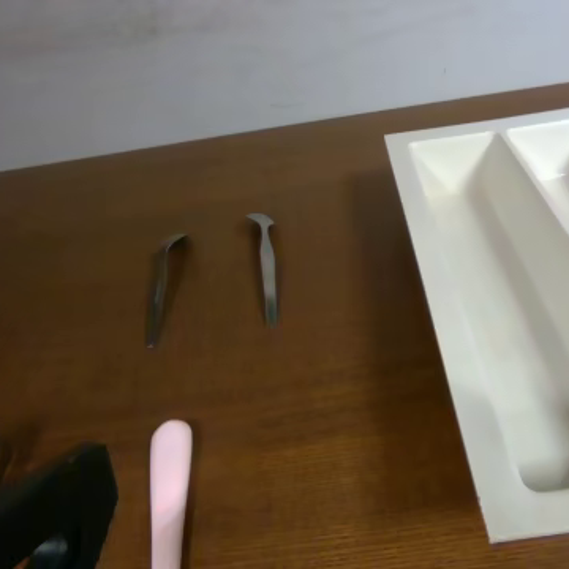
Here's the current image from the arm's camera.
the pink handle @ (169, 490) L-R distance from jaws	left 9.4 centimetres
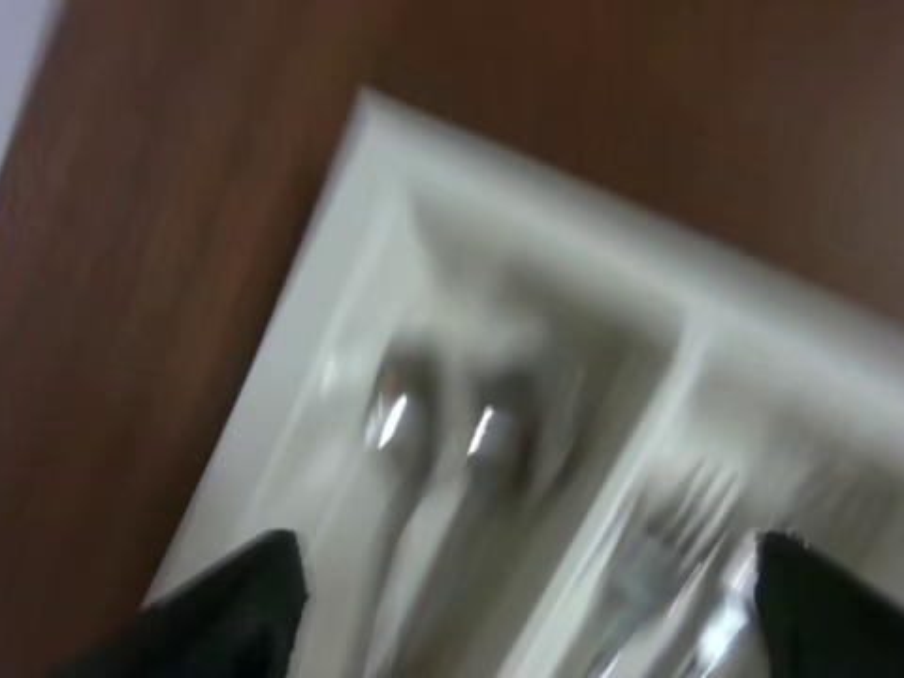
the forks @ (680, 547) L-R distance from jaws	right 5.7 centimetres
